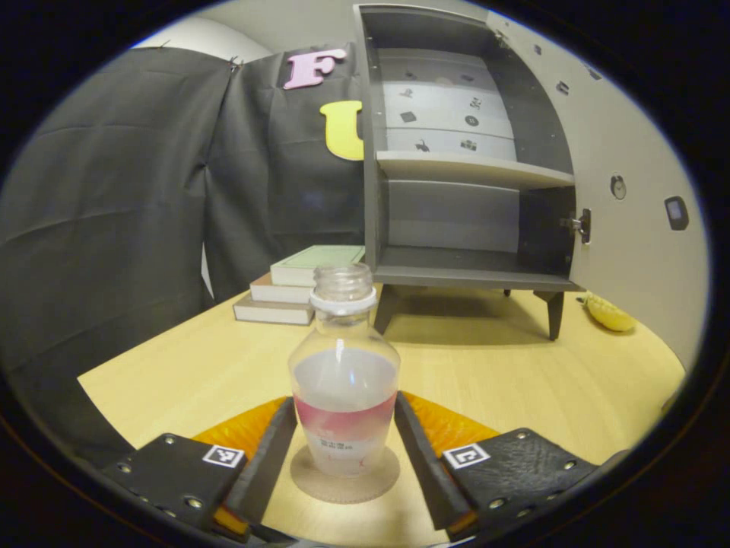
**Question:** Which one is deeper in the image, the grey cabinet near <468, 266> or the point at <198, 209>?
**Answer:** the point at <198, 209>

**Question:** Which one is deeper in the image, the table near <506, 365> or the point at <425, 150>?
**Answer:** the point at <425, 150>

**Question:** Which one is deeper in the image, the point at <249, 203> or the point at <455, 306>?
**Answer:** the point at <249, 203>

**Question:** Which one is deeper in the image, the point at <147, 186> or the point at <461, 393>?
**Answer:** the point at <147, 186>

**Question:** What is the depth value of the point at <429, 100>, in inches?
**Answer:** about 20.5 inches

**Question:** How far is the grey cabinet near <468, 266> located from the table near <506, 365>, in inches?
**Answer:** about 8.2 inches

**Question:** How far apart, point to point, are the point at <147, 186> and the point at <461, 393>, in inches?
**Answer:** about 42.6 inches

